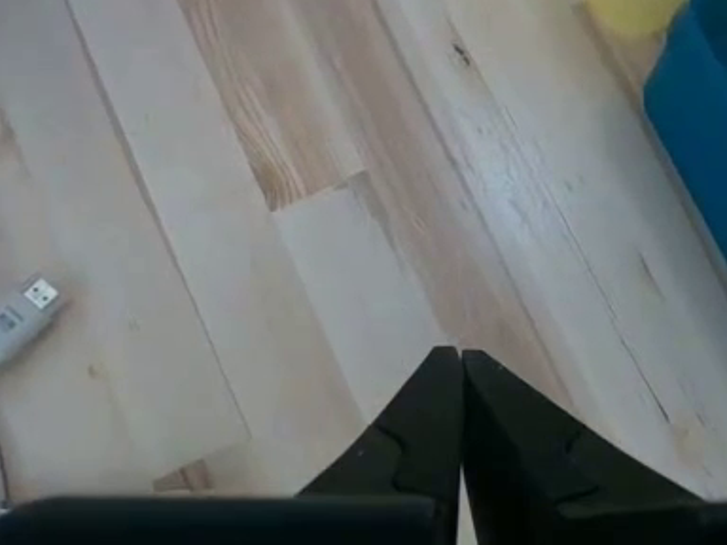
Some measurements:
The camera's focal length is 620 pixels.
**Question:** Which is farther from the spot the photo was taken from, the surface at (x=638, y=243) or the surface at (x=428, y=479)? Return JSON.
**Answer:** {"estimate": "surface at (x=638, y=243)"}

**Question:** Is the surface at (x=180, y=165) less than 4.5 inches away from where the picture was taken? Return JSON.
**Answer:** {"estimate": false}

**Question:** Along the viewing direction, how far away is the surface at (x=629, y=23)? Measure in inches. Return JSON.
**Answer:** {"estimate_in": 9.9}

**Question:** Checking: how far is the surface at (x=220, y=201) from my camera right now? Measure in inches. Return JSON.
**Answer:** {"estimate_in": 10.4}

